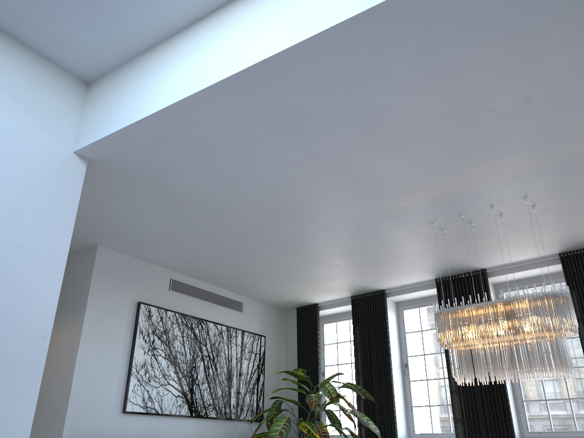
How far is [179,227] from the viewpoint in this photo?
18.1 ft

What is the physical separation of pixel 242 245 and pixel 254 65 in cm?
318

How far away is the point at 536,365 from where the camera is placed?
4282 millimetres

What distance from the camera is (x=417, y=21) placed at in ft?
9.36

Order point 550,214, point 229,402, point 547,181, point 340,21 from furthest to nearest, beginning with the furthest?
point 229,402
point 550,214
point 547,181
point 340,21

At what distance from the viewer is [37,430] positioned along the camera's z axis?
536 centimetres

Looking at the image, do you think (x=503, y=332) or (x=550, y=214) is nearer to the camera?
(x=503, y=332)

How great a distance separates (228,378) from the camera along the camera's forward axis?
7.24 m

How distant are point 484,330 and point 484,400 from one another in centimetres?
214

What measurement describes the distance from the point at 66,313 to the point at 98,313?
1.33 feet

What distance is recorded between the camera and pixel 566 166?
4.31 meters

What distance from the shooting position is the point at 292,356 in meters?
8.49

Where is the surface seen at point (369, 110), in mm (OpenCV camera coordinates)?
(555, -630, 3604)

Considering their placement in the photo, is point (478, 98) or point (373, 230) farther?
point (373, 230)

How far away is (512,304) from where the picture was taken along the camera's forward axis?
4.52m

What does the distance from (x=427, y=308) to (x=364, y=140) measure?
14.6 feet

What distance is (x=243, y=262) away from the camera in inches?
259

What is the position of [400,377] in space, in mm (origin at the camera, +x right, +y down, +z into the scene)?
(1581, 2612, 7394)

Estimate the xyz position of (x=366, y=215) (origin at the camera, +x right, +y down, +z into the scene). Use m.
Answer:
(0.77, 0.17, 5.23)

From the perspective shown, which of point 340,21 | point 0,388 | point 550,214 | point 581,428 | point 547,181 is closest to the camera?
point 340,21

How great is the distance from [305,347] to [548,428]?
3618mm

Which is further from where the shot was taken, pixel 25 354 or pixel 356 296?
pixel 356 296

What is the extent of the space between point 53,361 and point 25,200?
109 inches
